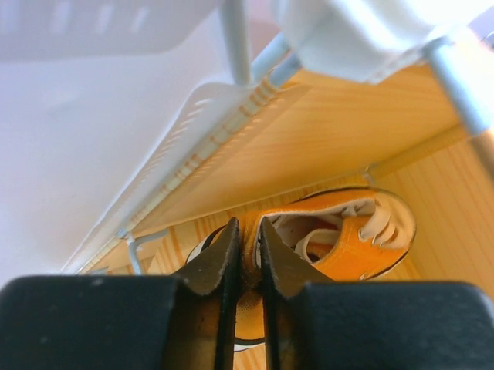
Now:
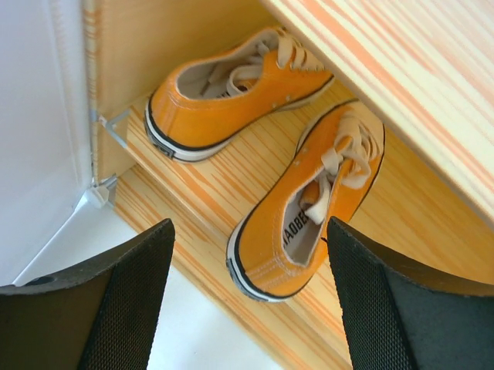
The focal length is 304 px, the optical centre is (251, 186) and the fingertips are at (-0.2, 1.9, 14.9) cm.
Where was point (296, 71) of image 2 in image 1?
[376, 247]
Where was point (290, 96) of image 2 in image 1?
[364, 275]
